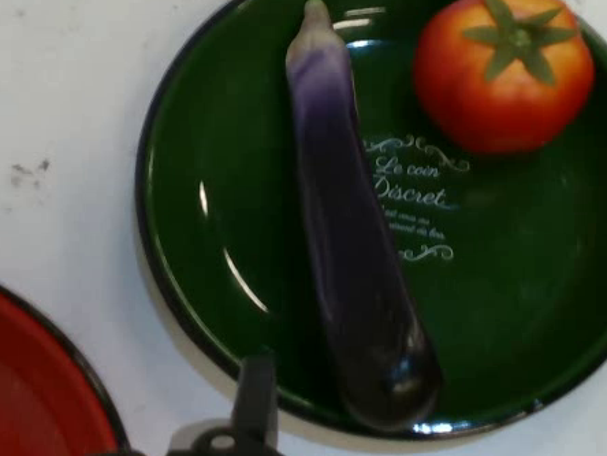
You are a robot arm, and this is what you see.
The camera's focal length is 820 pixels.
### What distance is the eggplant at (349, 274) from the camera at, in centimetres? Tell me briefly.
30.9 cm, roughly.

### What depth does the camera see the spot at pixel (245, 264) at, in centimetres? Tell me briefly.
Around 36.4 cm.

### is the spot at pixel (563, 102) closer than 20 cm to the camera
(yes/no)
No

